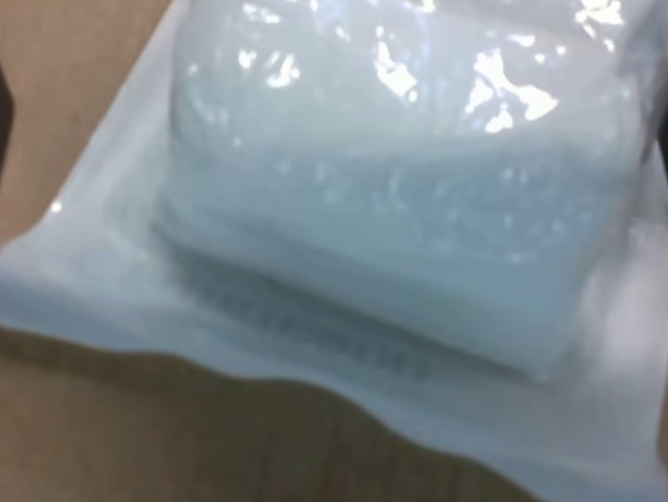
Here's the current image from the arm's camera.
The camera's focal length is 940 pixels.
<question>Which is further into the scene, the spot at pixel (54, 55) or the spot at pixel (453, 123)?
a: the spot at pixel (453, 123) b: the spot at pixel (54, 55)</question>
<answer>b</answer>
<question>Range to the cardboard sheet at (37, 492)?
a: 255 millimetres b: 57 millimetres c: 94 millimetres d: 155 millimetres</question>
<answer>c</answer>
<question>Find the distance between the cotton packet at (389, 185) and the camera.
a: 28 millimetres b: 90 millimetres c: 50 millimetres</question>
<answer>b</answer>
<question>distance camera the spot at pixel (416, 420)
a: 100 millimetres b: 147 millimetres</question>
<answer>a</answer>
<question>Camera distance of the spot at pixel (0, 314)?
a: 174 millimetres b: 103 millimetres</question>
<answer>b</answer>
<question>the camera and the spot at pixel (369, 375) more than 200 millimetres apart?
a: No b: Yes</question>
<answer>a</answer>
<question>depth from camera for the spot at pixel (301, 164)
a: 90 millimetres b: 13 millimetres c: 25 millimetres d: 48 millimetres</question>
<answer>a</answer>
<question>The spot at pixel (109, 464) is how far from the camera?
a: 164 millimetres b: 96 millimetres c: 479 millimetres d: 281 millimetres</question>
<answer>b</answer>
